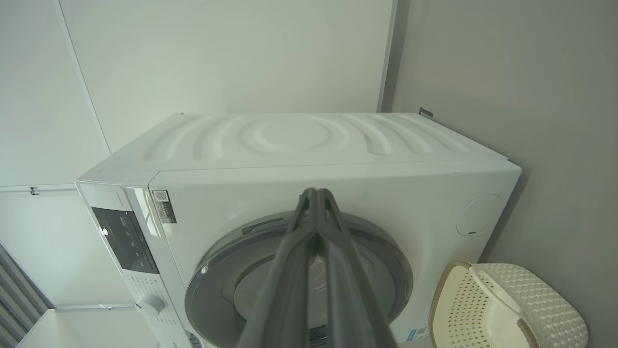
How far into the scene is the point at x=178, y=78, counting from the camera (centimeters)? 84.0 centimeters
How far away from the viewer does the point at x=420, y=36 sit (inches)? 30.1 inches
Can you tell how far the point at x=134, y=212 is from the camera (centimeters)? 36.2 centimeters
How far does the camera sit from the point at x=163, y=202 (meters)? 0.358 meters
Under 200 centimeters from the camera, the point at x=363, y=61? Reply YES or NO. YES
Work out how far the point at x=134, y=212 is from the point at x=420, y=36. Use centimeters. 90.4 centimeters
